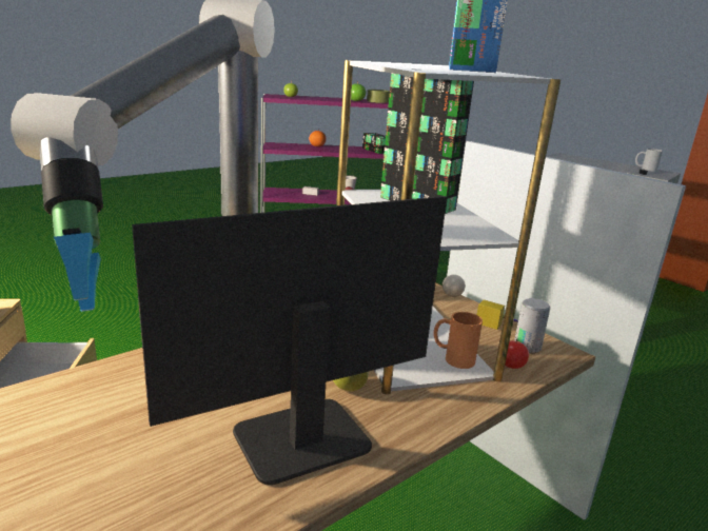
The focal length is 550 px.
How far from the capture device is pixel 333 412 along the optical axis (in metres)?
1.083

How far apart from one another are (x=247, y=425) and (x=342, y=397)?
0.702 ft

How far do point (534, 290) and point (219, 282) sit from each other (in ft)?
3.877

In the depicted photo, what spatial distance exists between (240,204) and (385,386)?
1.563 ft

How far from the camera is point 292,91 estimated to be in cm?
239.6

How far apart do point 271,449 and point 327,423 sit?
0.412ft

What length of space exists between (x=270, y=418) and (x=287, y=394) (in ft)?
0.321

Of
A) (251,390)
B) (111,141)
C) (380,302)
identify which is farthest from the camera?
(380,302)

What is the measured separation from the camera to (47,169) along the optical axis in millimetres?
739

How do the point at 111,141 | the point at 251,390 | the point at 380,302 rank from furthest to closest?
the point at 380,302, the point at 251,390, the point at 111,141

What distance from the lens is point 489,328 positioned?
4.866ft

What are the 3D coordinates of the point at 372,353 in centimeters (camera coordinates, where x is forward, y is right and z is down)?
(102.2, 3.4, 16.2)

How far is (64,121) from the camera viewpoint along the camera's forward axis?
74.3cm

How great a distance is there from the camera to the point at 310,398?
0.951m

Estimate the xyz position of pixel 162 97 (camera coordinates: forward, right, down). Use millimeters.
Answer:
(883, -307, -270)

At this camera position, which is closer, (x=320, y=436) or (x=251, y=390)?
(x=251, y=390)

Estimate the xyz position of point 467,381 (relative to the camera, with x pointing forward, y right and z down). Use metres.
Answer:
(1.232, 0.249, 0.257)

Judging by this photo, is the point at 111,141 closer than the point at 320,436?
Yes

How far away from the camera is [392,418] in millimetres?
1094

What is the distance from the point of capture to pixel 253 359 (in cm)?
89.6

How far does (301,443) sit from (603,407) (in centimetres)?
104.5

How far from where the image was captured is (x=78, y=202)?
0.736m
